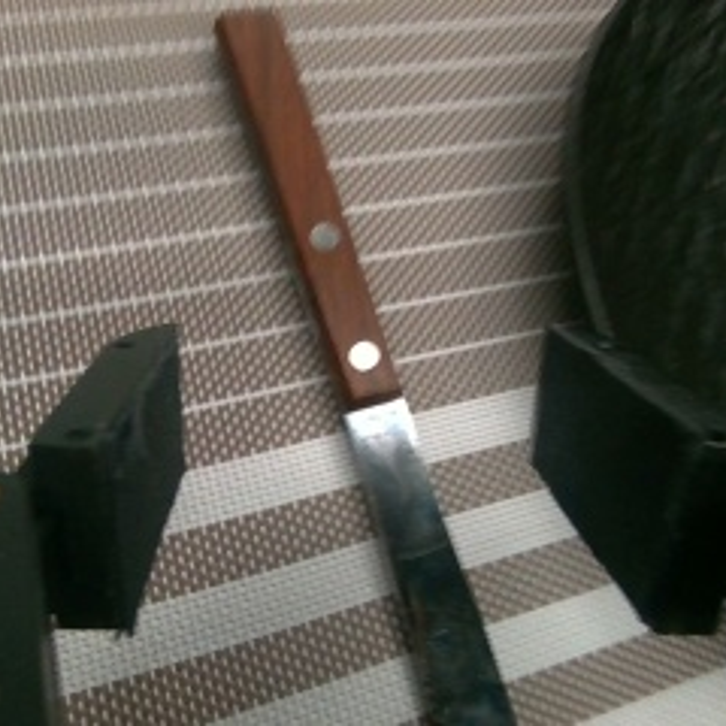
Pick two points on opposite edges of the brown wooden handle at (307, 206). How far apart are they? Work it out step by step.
Physical size ≈ 1.3 cm
Opposite edges: (282, 215), (337, 196)
Size in the image = √((337 - 282)² + (215 - 196)²) = 58 px
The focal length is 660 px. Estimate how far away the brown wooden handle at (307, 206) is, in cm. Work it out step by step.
Distance = focal length · physical size / size in the image = 660 · 1.3 / 58 = 14.8 cm
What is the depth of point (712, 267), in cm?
15.5
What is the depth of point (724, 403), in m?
0.143
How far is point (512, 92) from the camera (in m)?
0.176
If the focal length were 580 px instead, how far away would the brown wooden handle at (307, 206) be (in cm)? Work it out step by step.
Distance = focal length · physical size / size in the image = 580 · 1.3 / 58 = 13.0 cm
